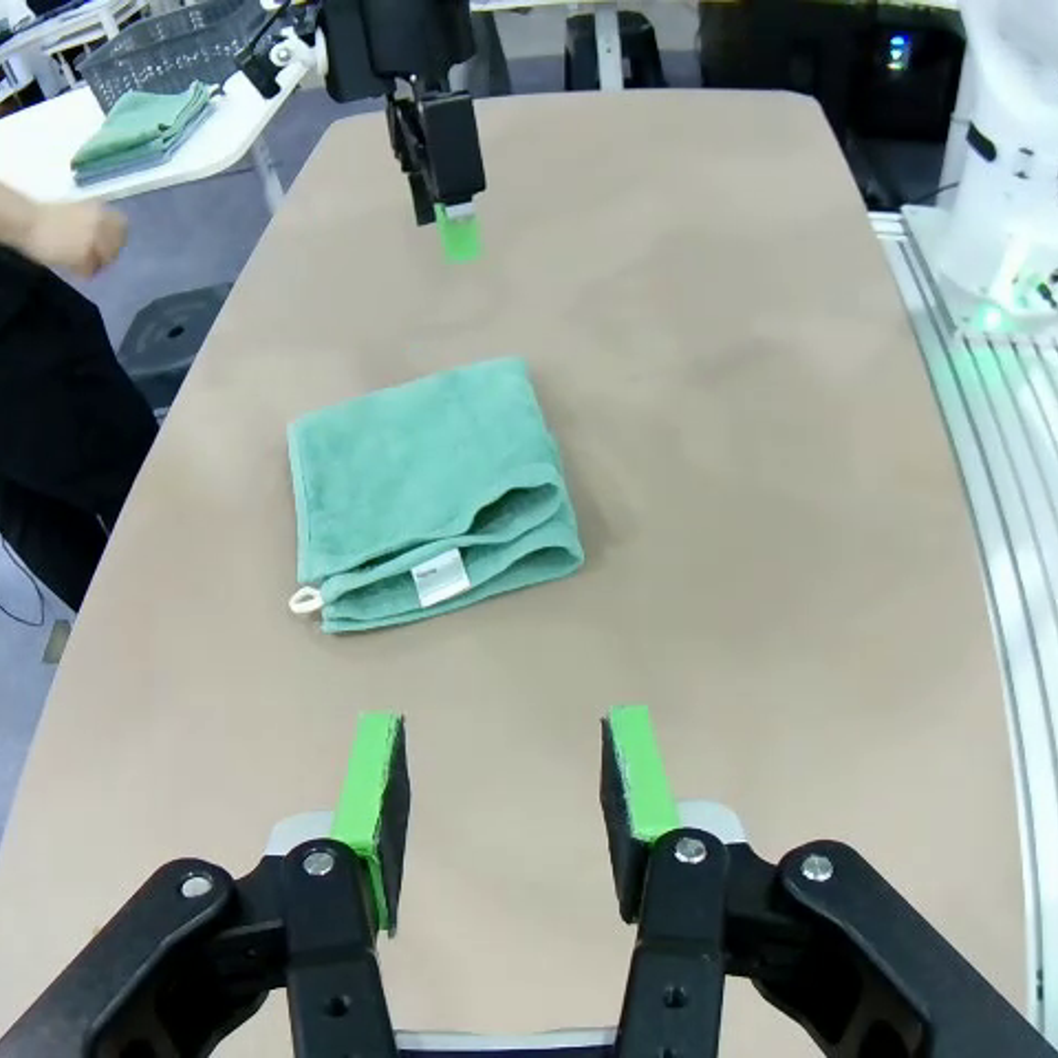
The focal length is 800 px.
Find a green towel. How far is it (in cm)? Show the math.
Pixel: (426, 474)
Edges: (299, 534), (557, 460)
Span in the image = sqrt((557 - 299)^2 + (534 - 460)^2) = 268 px
True span: about 16.8 cm
Depth = focal length * true span / span in the image = 800 * 16.8 / 268 = 50.1 cm
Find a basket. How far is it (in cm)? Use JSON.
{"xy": [186, 45], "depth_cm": 99.1}
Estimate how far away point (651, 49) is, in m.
1.972
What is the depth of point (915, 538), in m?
0.453
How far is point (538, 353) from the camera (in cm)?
59.0
